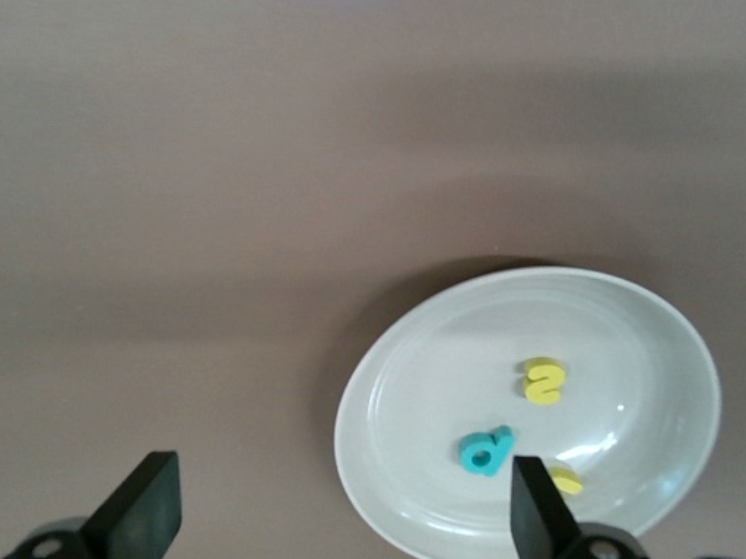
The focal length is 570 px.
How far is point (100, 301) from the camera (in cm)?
28.3
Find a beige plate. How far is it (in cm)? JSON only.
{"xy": [619, 332], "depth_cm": 28.3}
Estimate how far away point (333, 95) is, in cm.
24.6
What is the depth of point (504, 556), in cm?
33.3
